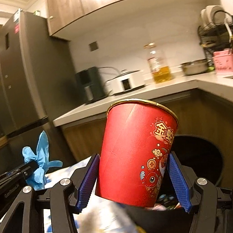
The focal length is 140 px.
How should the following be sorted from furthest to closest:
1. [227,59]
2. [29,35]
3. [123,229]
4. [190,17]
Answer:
[190,17] → [29,35] → [227,59] → [123,229]

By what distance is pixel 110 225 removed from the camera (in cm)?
21.9

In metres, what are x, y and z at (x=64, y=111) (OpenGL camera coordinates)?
(-0.433, 0.039, -1.083)

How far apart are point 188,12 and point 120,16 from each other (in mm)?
666

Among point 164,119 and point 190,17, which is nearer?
point 164,119

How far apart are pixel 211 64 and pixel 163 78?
1.539 feet

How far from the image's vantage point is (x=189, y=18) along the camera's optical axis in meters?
0.943

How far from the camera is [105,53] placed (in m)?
1.263

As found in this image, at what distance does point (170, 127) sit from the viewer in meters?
0.106

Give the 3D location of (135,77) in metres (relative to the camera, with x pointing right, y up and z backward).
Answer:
(0.133, 0.288, -0.992)

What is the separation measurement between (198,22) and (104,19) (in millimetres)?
906

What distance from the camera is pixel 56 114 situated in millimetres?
995

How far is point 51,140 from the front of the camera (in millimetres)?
881

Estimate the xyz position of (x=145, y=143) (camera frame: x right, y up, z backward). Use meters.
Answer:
(0.020, -0.019, -0.096)

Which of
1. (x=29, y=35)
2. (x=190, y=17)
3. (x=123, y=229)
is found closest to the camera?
(x=123, y=229)

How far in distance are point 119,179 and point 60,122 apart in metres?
0.929

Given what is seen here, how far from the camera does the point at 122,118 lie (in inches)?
4.30

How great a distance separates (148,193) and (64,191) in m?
0.060

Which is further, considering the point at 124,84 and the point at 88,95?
the point at 88,95

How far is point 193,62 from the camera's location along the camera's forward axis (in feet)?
2.939

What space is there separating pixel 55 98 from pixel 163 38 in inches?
42.77

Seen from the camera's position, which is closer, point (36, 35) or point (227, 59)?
point (227, 59)

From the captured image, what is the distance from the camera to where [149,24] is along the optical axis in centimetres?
107.8
